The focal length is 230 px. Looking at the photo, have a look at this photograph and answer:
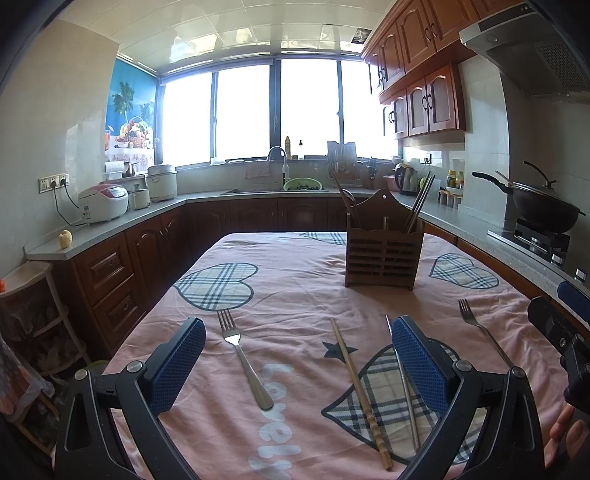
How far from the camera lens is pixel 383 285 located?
464mm

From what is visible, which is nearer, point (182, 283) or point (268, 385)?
point (268, 385)

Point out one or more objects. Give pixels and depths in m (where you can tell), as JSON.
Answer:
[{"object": "table", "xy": [295, 266], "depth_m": 0.574}, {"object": "small wooden shelf", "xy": [33, 295]}, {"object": "wooden chopstick", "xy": [359, 387], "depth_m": 0.238}, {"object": "metal chopstick", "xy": [404, 383], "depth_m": 0.228}, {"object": "wooden utensil holder", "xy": [383, 254], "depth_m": 0.453}, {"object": "grey kitchen counter", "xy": [110, 225], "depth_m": 0.915}]

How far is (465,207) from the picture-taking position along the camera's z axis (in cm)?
102.9

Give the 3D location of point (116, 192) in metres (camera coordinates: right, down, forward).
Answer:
(-0.993, -0.315, 1.004)

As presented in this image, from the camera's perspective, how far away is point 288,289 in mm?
471

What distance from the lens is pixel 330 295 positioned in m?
0.45

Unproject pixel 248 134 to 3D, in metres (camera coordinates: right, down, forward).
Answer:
(-0.456, -1.157, 2.149)

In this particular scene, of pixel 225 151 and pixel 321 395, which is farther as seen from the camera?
pixel 225 151

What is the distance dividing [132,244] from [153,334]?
36.10 inches

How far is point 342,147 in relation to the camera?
2.05 meters

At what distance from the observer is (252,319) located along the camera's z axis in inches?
14.89

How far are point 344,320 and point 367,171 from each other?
206.0 centimetres

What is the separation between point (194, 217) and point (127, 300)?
914mm

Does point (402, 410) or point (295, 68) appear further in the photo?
point (295, 68)

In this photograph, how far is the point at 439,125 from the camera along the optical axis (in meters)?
1.10

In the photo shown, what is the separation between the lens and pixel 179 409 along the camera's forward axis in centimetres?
20.2

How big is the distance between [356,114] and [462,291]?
2.29 metres
